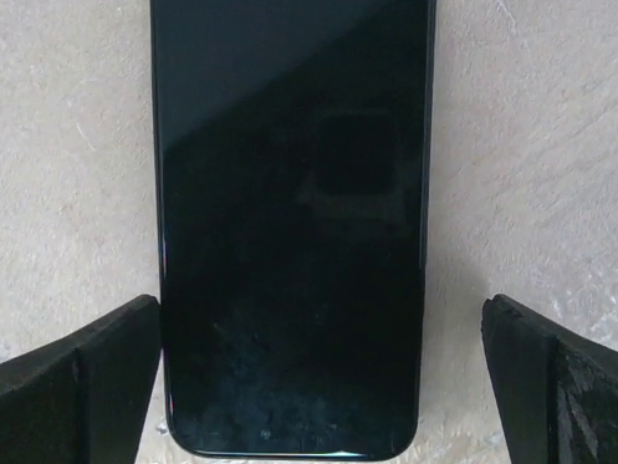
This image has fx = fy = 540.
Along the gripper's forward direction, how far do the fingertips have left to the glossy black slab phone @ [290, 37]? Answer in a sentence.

Along the gripper's pointing direction, the glossy black slab phone lies ahead of the fingertips by 1.8 inches.

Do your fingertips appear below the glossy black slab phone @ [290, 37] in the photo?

Yes.

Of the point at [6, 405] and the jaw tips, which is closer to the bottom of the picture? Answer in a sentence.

The point at [6, 405] is nearer the bottom of the picture than the jaw tips.

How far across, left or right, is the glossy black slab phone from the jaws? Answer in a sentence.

The off-center distance of the glossy black slab phone from the gripper centerline is 0.3 inches left.

